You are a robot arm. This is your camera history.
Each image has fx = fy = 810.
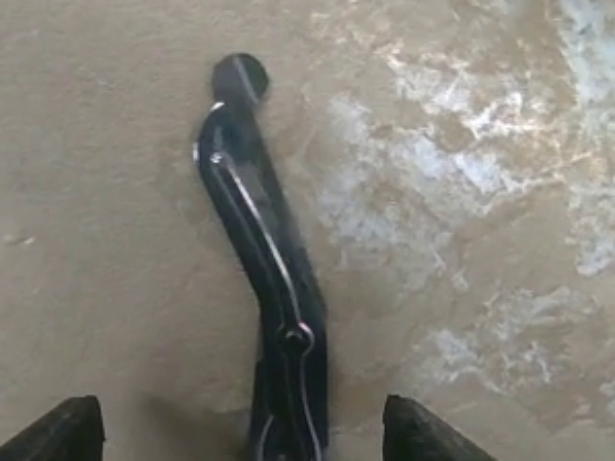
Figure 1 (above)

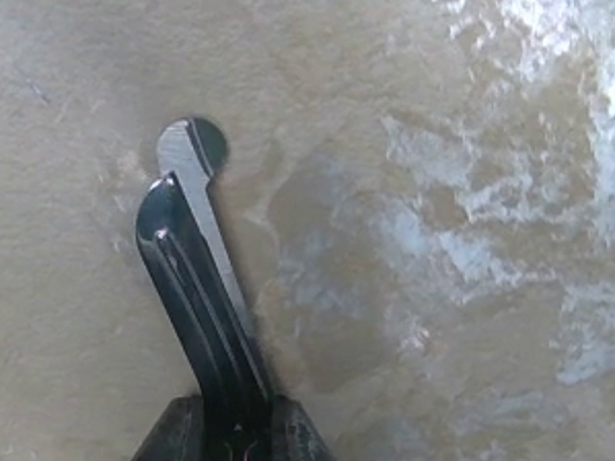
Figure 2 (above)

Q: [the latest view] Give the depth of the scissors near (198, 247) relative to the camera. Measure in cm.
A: 13.5 cm
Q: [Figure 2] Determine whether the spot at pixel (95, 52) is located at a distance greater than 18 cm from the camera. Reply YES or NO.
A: NO
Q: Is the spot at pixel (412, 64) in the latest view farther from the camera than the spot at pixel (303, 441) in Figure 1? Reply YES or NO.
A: NO
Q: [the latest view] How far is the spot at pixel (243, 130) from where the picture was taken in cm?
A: 13.3 cm
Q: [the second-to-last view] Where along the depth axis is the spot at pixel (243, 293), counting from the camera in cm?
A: 16.5 cm
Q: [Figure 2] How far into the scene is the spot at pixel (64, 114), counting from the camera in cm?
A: 13.1 cm
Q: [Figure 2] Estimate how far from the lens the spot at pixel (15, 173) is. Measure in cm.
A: 13.3 cm
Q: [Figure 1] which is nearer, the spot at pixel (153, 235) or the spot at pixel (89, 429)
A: the spot at pixel (89, 429)
